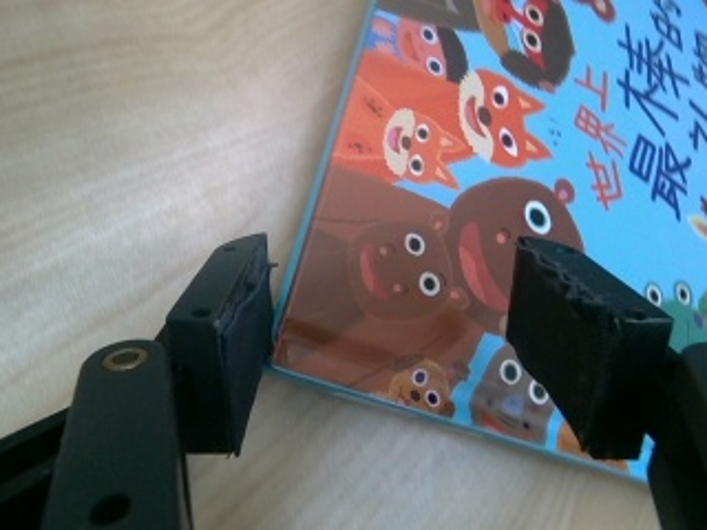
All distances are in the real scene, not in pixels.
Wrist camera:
The direct distance between pixel (96, 65) and pixel (330, 69) works out to 6.2 cm.
The estimated depth of pixel (471, 199) from the camera is 13.1 cm.
Measured from the camera, pixel (599, 345) is 7.1 cm away.
Pixel (215, 431) is at a depth of 7.2 cm.
Comparing pixel (330, 69) with pixel (96, 65), the nearer to the camera is pixel (96, 65).
Looking through the camera, pixel (248, 197) is about 12.1 cm away.
The camera is separated from pixel (383, 396) by 11.9 cm.
distance from pixel (471, 199) to pixel (599, 345) is roughly 6.7 cm
